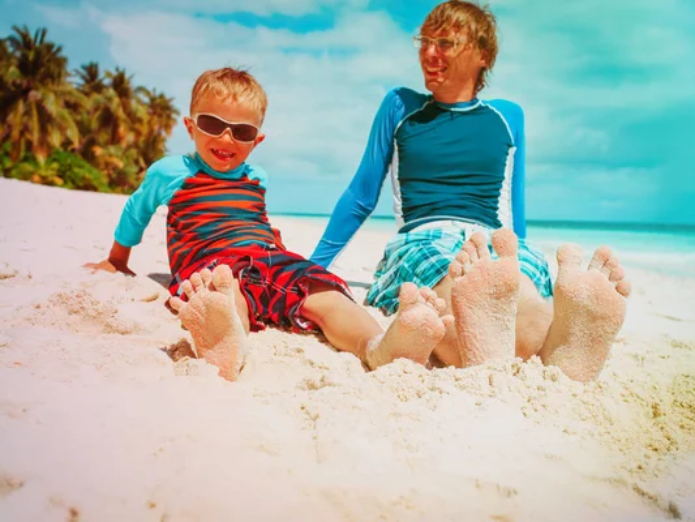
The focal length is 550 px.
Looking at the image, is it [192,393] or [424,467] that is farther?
[192,393]

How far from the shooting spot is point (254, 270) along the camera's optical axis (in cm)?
210

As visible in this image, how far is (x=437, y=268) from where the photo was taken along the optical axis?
205 cm

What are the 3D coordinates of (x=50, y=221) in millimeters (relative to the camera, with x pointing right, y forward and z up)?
(-2655, 4830, 355)

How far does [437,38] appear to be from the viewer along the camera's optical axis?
2395 mm

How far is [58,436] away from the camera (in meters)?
1.01

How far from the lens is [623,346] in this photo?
2329 mm

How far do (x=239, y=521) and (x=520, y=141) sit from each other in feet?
7.36

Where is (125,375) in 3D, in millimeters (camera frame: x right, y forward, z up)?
(-552, 1349, -284)

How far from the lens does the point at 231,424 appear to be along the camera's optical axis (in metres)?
1.14

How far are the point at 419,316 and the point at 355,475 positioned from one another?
533mm

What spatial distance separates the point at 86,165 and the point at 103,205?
48.3 feet

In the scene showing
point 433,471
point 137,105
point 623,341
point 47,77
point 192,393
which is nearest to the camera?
point 433,471

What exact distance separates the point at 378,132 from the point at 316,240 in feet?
14.9

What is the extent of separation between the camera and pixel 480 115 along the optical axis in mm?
2494

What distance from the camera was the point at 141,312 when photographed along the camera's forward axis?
2091 mm

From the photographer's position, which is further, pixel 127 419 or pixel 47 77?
pixel 47 77

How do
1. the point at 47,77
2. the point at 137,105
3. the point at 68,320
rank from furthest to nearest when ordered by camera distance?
the point at 137,105
the point at 47,77
the point at 68,320

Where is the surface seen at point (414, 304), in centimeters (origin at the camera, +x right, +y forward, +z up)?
(18, 148, -12)

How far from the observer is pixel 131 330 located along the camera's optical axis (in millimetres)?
1824

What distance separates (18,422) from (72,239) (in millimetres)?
3135

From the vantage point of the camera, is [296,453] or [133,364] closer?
[296,453]

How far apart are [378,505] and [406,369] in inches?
23.0
